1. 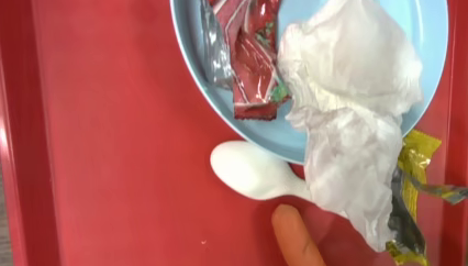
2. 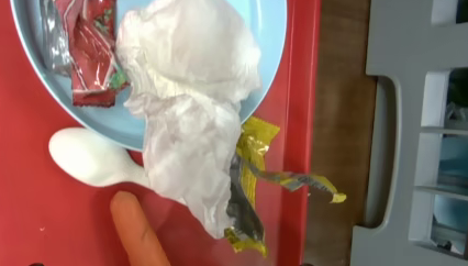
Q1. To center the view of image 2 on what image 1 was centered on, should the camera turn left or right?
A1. Left

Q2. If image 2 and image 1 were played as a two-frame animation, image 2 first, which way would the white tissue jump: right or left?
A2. Right

